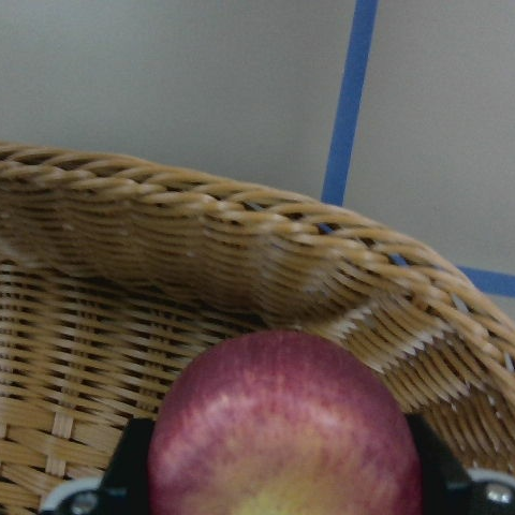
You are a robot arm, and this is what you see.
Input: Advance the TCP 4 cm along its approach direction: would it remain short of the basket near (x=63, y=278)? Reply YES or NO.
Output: YES
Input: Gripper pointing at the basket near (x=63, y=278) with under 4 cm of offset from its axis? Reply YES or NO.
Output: NO
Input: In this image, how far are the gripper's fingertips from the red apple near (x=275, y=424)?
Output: 40 mm
